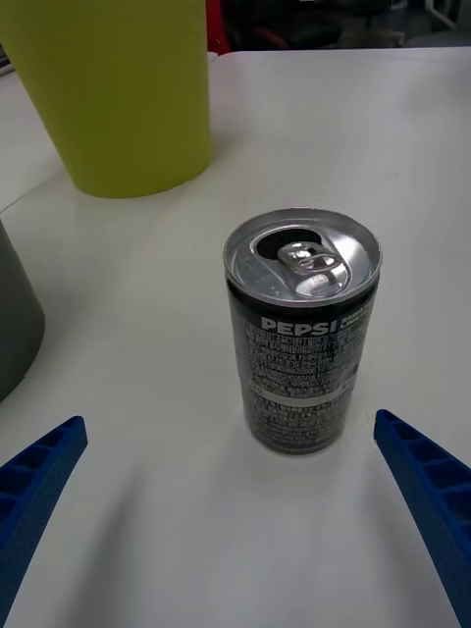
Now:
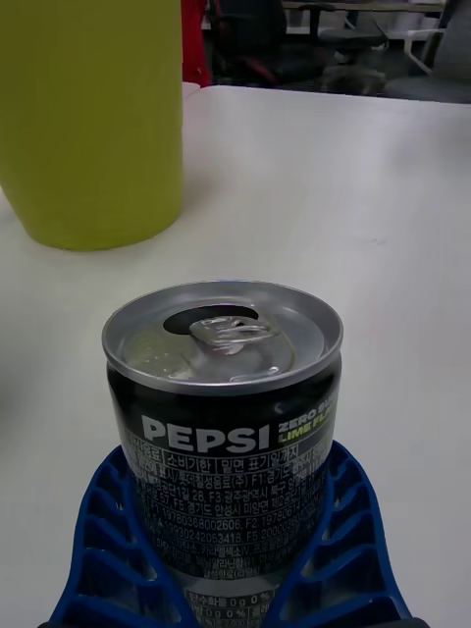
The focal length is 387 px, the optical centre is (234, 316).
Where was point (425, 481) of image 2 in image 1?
[429, 346]
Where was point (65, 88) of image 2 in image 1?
[110, 43]
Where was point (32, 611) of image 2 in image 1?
[120, 436]
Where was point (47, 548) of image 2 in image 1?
[125, 399]
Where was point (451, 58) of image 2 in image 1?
out of view
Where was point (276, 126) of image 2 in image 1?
[293, 83]
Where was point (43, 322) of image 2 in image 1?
[99, 252]
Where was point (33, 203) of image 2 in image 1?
[83, 155]
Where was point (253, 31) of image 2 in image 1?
[267, 0]
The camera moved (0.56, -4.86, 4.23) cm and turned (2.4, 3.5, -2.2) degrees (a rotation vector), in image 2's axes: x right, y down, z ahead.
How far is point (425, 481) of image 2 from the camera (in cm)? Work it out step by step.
Same point in image 1: (429, 346)
Lens distortion: small
With the camera's turn undone = (429, 346) rotated by (-2.4, -3.5, 2.2) degrees = (399, 368)
Shift in y = 368 - 481 = -113 px
Pixels from centre = 368 - 316 = 52 px
Depth = (focal length * move down - pixels from centre * move ahead) / shift = (387 * (-4.86) - 52 * 4.23) / (-113) = (-1880.82 - 219.96) / (-113) = -2100.78 / (-113) = 18.6 cm
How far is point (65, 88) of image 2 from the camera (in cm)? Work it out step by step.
Same point in image 1: (110, 43)
Lens distortion: small
With the camera's turn undone = (110, 43) rotated by (-2.4, -3.5, 2.2) degrees = (98, 56)
Shift in x = 98 - 65 = 33 px
Pixels from centre = 98 - 234 = -136 px
Depth = (focal length * move right - pixels from centre * move ahead) / shift = (387 * 0.56 - (-136) * 4.23) / 33 = (216.72 - (-575.28)) / 33 = 792 / 33 = 24.0 cm
